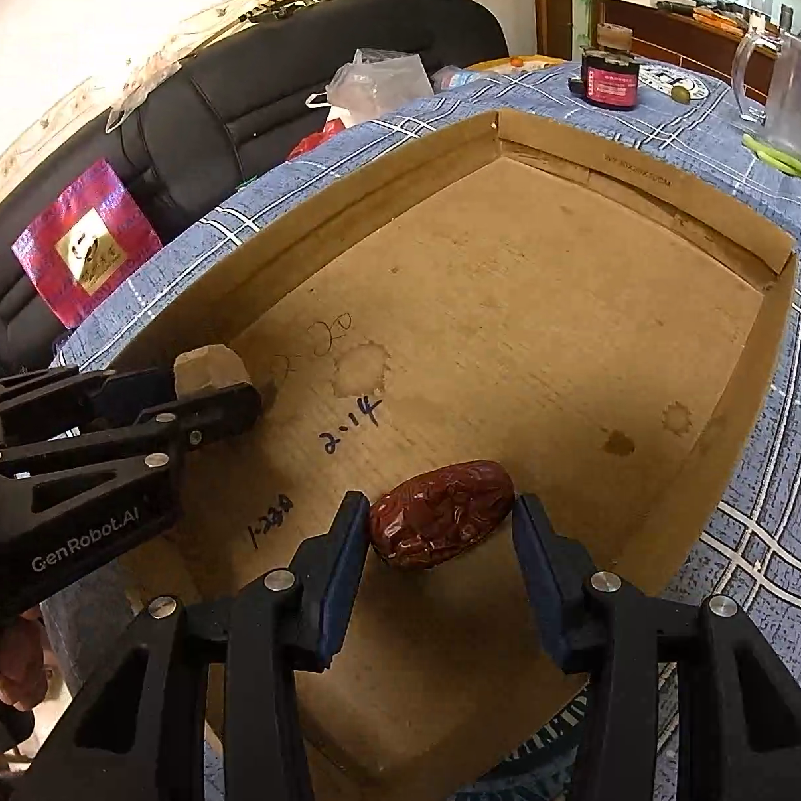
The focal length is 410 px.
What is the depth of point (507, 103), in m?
0.286
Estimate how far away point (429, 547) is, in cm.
10.5
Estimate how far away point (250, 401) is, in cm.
14.7
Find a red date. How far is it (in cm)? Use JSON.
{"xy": [441, 522], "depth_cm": 10.7}
